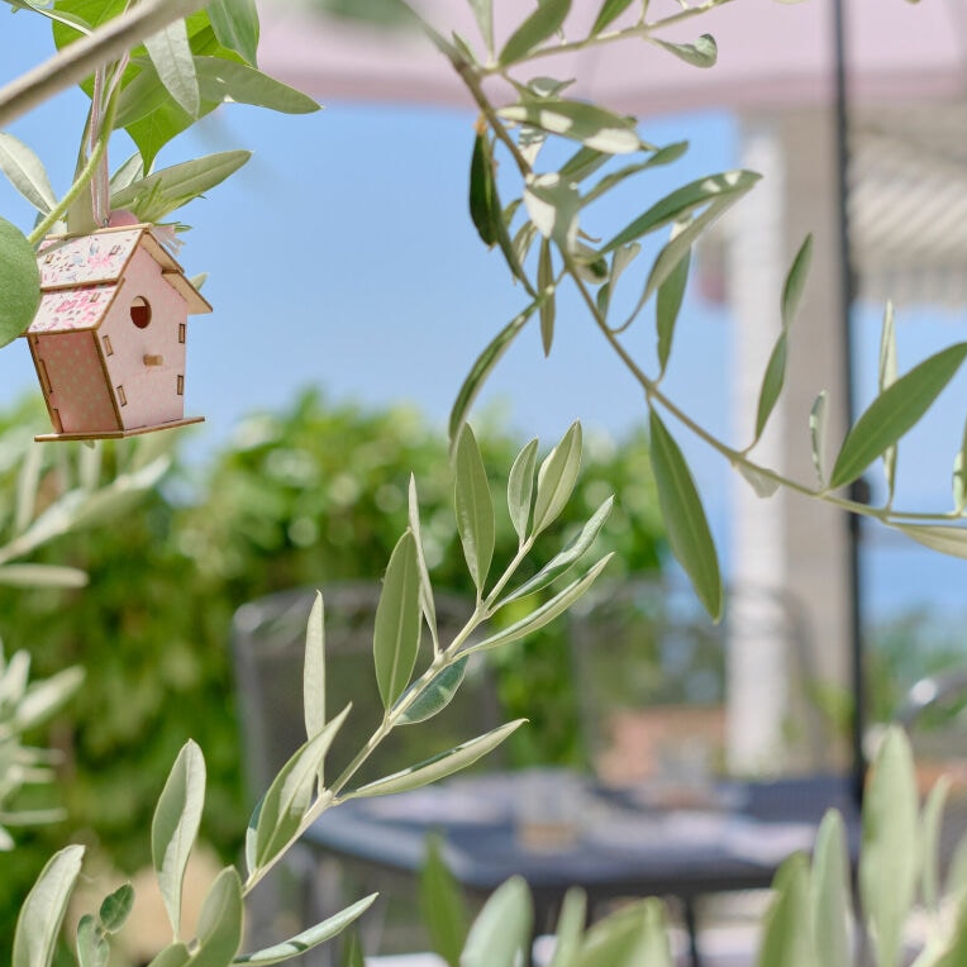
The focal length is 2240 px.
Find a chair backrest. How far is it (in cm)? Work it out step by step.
Pixel: (343, 682)
Opposite edges: (234, 667), (495, 701)
Size in pixels = sqrt((495 - 234)**2 + (701 - 667)**2) = 263 px
Actual size ~ 49.9 cm
Distance from the camera = focal length * actual size / size in pixels = 2240 * 49.9 / 263 = 425.0 cm
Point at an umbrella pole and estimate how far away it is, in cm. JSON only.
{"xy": [849, 362], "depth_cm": 389.7}
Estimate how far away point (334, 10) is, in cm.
159.5
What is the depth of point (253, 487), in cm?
451.0
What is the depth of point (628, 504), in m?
4.85
